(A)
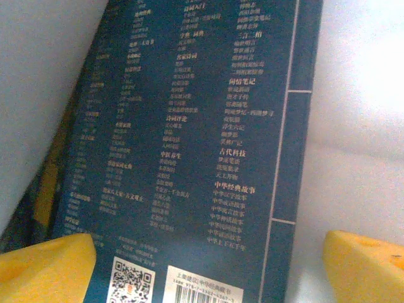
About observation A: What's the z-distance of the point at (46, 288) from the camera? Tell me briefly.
I'd estimate 68 mm.
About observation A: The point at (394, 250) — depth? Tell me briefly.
It's roughly 73 mm from the lens.
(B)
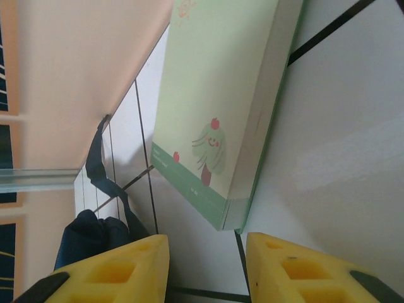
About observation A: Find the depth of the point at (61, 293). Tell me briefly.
Roughly 74 mm.
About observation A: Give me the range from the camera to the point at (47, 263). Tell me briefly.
Roughly 69 mm from the viewpoint.
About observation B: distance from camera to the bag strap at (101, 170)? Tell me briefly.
It's about 339 mm away.
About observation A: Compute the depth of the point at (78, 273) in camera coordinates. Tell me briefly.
It's 84 mm away.
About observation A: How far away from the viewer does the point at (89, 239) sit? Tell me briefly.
92 mm, roughly.
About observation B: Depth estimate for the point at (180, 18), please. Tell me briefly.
It's roughly 153 mm from the lens.
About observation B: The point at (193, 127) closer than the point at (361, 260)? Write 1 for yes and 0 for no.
0
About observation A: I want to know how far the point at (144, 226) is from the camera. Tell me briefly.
102 mm from the camera.
